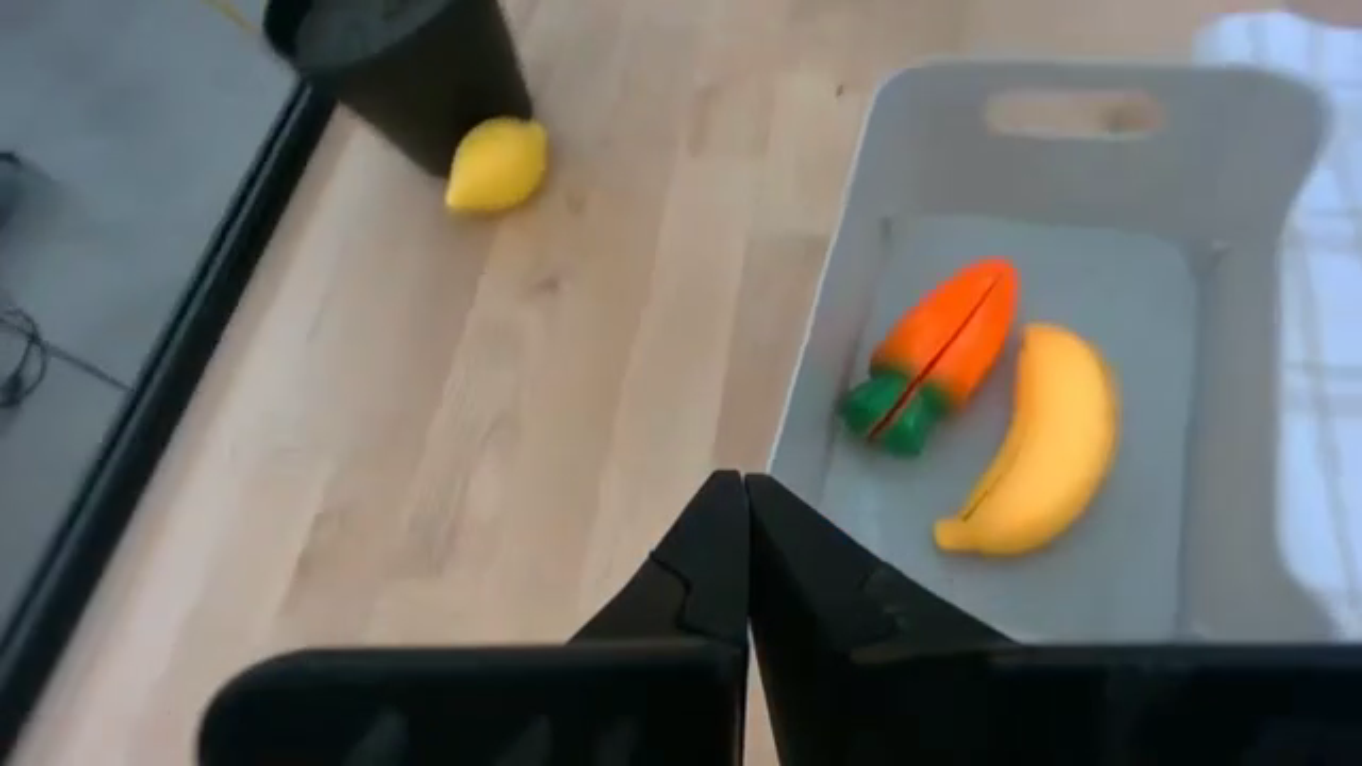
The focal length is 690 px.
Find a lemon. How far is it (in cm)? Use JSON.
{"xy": [499, 167], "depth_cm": 35.2}
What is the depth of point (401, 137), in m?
0.372
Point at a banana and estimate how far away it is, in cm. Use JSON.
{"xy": [1037, 486], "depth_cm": 22.9}
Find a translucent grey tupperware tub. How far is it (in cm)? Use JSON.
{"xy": [1133, 220], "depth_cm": 28.4}
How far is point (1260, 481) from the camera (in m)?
0.223
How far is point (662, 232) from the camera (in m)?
0.350
